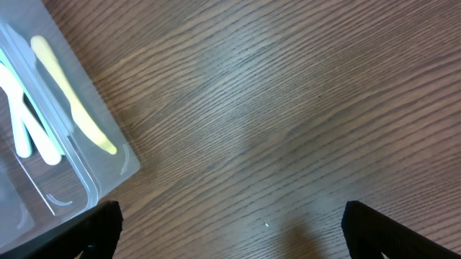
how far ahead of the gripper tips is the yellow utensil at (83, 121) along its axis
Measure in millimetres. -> 192 mm.
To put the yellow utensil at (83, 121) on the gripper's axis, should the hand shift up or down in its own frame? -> Down.
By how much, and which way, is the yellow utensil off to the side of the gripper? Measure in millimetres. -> 180 mm left.
